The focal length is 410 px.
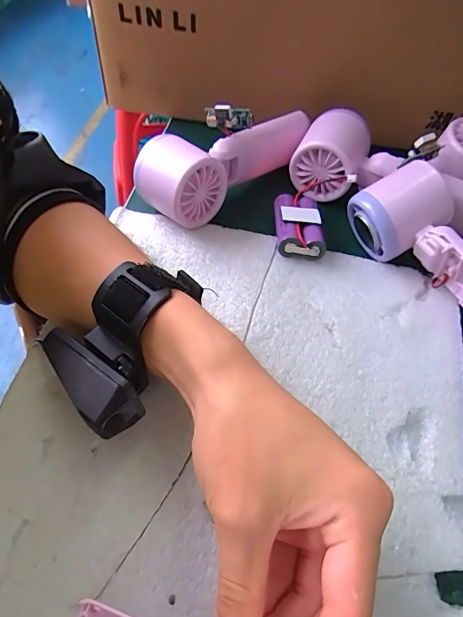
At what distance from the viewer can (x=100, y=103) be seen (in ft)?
6.50

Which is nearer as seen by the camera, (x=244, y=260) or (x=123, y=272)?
(x=123, y=272)

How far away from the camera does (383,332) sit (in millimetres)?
290

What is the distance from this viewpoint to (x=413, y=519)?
0.709 ft

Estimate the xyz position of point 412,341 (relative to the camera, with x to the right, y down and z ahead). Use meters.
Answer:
(0.125, 0.024, 0.288)

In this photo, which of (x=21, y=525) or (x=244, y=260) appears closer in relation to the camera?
(x=21, y=525)

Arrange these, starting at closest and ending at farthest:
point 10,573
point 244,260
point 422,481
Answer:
point 10,573 < point 422,481 < point 244,260

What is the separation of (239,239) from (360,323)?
0.381ft

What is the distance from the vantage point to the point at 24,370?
9.89 inches

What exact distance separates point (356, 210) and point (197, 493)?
0.24 meters

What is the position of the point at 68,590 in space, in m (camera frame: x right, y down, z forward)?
(-0.080, 0.139, 0.182)

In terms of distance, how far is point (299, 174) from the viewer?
0.37 meters

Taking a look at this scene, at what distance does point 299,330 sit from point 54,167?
0.639ft

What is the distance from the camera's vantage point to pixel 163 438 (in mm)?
235

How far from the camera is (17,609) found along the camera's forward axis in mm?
174

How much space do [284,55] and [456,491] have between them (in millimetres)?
427

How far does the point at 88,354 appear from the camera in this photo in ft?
0.71

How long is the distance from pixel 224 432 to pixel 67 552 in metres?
0.12

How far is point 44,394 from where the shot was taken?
0.24 m

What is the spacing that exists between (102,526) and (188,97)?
38.4 cm

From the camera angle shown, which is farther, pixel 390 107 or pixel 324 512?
pixel 390 107

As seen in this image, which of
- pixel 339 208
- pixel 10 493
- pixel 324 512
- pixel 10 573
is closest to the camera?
pixel 324 512

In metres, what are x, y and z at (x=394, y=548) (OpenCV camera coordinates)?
(0.086, 0.127, 0.207)
